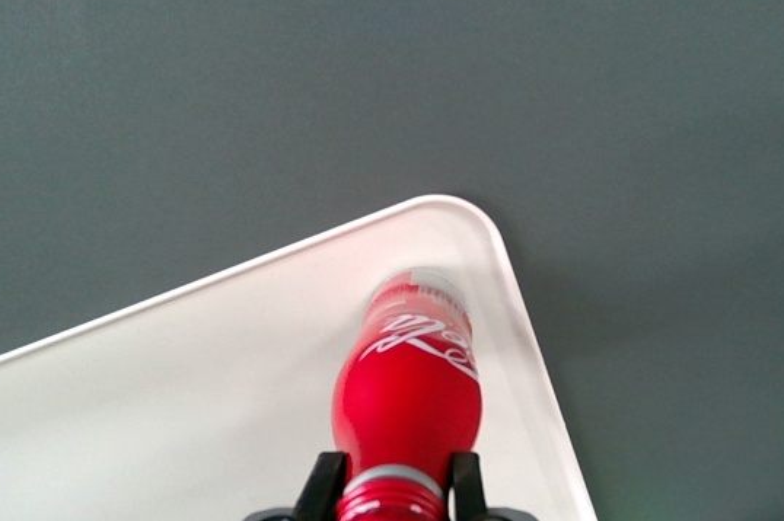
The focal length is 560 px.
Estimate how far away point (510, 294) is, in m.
0.296
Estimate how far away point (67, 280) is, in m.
0.283
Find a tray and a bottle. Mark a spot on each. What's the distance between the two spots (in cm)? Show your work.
Tray: pixel (175, 412), depth ~ 30.9 cm
Bottle: pixel (408, 392), depth ~ 16.7 cm
Difference in the image plane ~ 13.9 cm
Depth difference = 30.9 - 16.7 = 14.2 cm
Distance = sqrt(difference in the image plane**2 + depth difference**2) = sqrt(13.9**2 + 14.2**2) = 19.9 cm
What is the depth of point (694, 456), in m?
0.345
